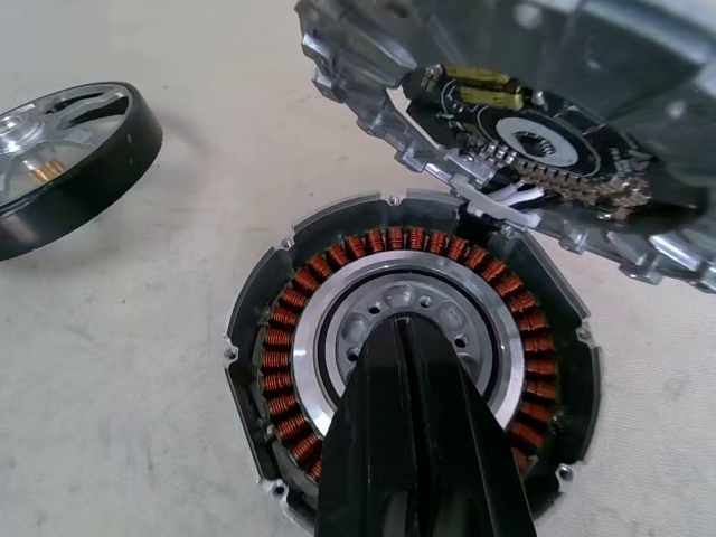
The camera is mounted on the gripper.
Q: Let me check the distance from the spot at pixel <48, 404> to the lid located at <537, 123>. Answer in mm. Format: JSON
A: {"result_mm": 150}
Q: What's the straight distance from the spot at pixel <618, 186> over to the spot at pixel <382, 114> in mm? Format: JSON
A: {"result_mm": 48}
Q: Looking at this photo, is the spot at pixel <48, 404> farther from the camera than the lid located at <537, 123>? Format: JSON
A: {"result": true}
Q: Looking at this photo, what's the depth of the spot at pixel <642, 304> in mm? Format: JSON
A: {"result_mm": 141}
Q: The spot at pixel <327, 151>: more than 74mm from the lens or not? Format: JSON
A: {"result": true}
